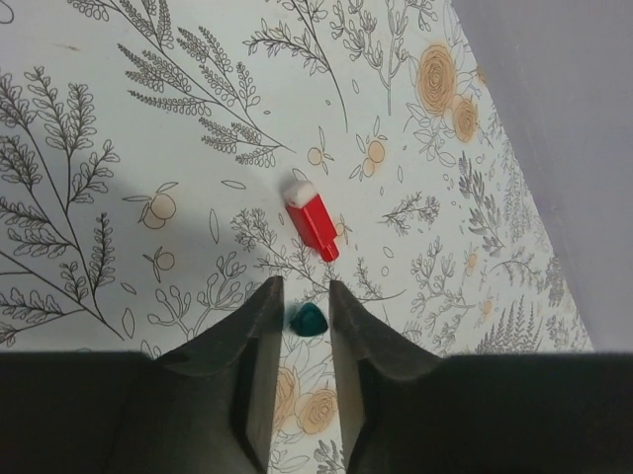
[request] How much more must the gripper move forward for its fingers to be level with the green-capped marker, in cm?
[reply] 0.8 cm
